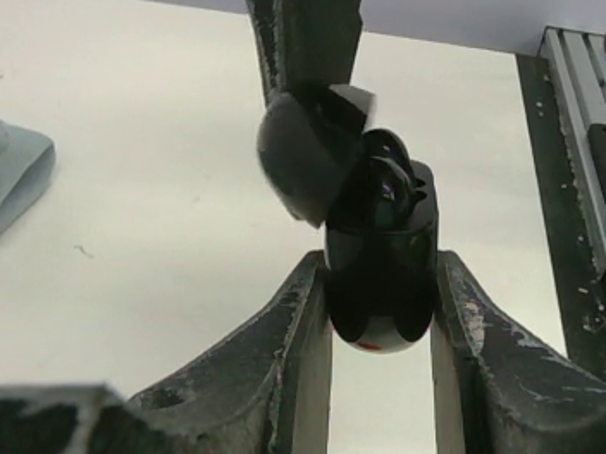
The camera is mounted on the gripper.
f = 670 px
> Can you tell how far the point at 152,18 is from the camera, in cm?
68.8 cm
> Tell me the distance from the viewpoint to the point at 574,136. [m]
0.574 m
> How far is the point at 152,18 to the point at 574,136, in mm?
430 mm
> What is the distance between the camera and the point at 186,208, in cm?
47.8 cm
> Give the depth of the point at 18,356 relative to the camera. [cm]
38.5 cm
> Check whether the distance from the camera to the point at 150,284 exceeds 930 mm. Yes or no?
No
